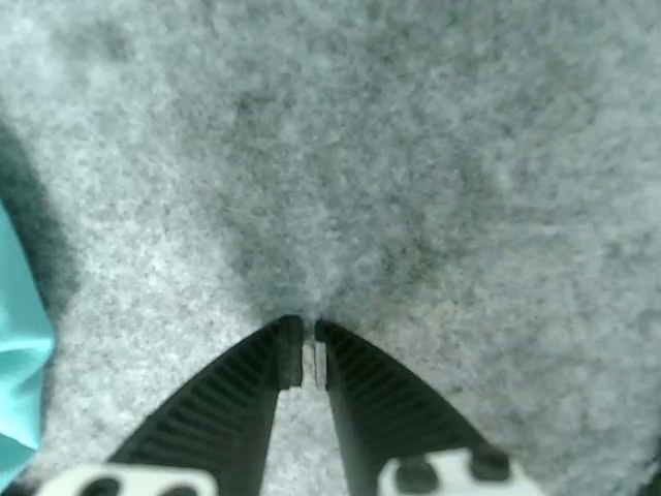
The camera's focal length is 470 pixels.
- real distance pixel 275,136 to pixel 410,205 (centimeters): 4.3
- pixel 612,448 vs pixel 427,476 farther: pixel 612,448
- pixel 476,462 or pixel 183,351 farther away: pixel 183,351
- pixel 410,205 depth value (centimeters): 13.7
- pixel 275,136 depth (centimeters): 13.0
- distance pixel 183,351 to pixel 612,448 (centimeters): 15.2
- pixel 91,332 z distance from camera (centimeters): 14.7
